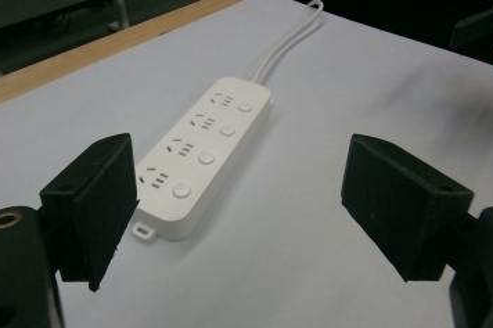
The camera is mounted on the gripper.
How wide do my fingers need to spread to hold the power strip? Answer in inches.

3.0 in

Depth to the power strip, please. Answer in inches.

10.6 in

